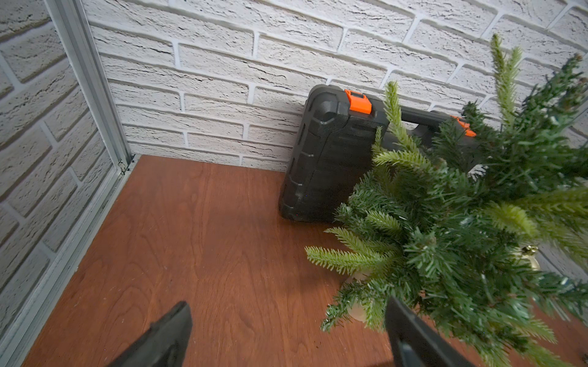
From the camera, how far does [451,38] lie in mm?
443

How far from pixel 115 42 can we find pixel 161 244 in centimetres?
35.3

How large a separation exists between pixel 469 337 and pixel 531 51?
67.3 cm

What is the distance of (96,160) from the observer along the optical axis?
43.6cm

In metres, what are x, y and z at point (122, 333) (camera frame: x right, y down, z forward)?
(-0.240, 0.194, 0.295)

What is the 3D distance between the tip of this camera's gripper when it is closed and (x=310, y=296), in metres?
0.326

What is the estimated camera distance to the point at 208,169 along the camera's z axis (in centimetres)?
53.4

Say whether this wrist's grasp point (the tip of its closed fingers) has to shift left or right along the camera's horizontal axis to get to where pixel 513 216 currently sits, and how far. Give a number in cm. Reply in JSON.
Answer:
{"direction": "right", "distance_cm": 15.2}

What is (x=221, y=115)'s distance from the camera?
48.8 cm

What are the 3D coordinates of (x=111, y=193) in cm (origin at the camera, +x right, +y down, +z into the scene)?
(-39.2, 0.8, 45.5)

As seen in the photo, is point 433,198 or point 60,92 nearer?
point 433,198

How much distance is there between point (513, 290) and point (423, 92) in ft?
1.637

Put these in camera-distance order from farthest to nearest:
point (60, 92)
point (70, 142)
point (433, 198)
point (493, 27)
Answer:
point (493, 27) → point (70, 142) → point (60, 92) → point (433, 198)

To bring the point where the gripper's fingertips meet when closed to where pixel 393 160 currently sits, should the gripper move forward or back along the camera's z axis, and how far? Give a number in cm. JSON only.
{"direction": "forward", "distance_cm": 12.0}

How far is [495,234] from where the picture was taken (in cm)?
21.0

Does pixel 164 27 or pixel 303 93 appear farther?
pixel 303 93

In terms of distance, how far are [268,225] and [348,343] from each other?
0.826 ft

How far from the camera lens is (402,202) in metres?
0.290

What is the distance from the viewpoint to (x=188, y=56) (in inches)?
15.68

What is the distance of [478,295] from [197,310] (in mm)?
363

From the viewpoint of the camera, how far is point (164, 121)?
0.482 m

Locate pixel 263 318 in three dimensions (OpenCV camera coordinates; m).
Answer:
(-0.044, 0.204, 0.347)

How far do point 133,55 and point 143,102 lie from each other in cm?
8.9

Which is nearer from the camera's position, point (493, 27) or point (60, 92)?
point (60, 92)

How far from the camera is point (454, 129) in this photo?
0.816 ft

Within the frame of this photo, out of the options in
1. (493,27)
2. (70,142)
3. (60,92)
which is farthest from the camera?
(493,27)

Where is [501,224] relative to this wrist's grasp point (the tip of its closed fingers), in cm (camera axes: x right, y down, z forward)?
(15.2, -2.7, 5.2)
